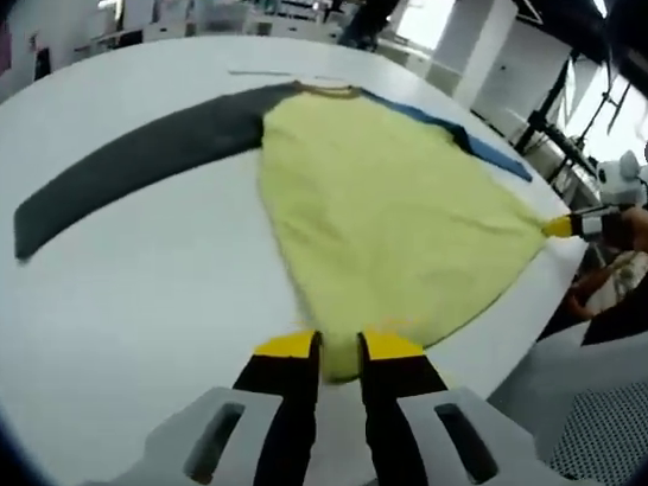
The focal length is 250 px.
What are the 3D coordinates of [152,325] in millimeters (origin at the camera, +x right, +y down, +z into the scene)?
(-100, 49, 116)

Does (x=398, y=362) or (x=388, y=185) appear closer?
(x=398, y=362)

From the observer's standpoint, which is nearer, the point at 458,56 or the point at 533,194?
the point at 533,194

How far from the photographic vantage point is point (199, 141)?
0.719ft

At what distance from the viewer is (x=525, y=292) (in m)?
0.199

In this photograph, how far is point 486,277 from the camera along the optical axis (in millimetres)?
196

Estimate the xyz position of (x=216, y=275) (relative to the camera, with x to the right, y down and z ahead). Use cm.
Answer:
(-6.7, 2.1, 14.7)

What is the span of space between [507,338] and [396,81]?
2.330 ft

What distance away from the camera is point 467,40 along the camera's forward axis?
2.657 metres

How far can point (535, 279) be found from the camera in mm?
214

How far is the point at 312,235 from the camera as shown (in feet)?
0.591

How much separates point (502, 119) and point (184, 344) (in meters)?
5.290

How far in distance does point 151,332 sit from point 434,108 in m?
0.666

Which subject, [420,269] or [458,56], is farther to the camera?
[458,56]

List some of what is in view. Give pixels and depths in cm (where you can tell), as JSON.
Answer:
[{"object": "white table", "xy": [126, 302]}, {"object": "dark grey sleeve", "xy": [138, 166], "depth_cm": 18.2}, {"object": "yellow garment", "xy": [387, 208], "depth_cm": 21.6}, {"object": "thin pale strip", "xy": [266, 71], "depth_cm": 40.1}]

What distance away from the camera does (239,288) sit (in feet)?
0.480

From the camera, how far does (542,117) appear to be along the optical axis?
1.764 feet

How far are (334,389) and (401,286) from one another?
8.6 centimetres
